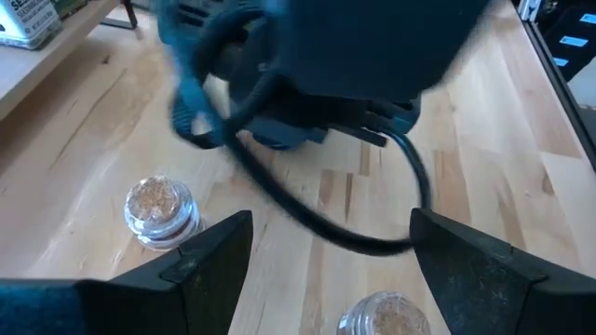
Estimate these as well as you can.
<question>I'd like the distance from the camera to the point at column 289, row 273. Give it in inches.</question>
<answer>8.5 inches</answer>
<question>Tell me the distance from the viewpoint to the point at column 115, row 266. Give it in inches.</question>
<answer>8.1 inches</answer>
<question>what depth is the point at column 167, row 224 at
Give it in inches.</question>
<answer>6.8 inches</answer>
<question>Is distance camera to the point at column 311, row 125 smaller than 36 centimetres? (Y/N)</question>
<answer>Y</answer>
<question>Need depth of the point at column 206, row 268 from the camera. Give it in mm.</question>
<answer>68 millimetres</answer>
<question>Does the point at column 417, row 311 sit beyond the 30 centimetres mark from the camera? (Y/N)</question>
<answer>N</answer>
